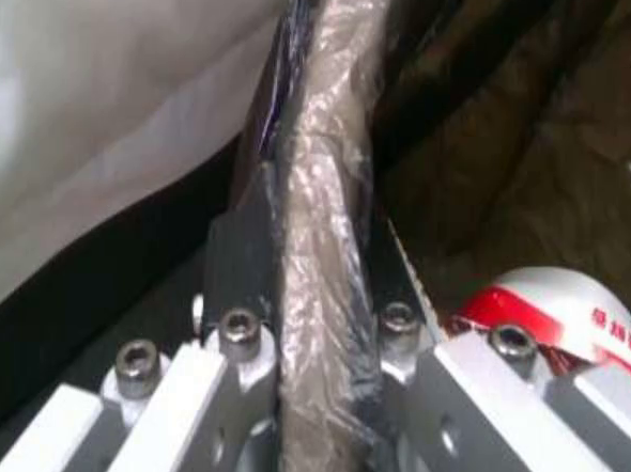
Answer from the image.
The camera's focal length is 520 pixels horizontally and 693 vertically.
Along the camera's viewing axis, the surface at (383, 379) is 0.10 m out.
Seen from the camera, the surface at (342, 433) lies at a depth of 0.10 m.
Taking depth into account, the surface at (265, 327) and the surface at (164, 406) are 0.03 m apart.
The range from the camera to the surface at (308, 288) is 0.10 m.
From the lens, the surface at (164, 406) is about 0.08 m away.
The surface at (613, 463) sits 0.08 m from the camera.
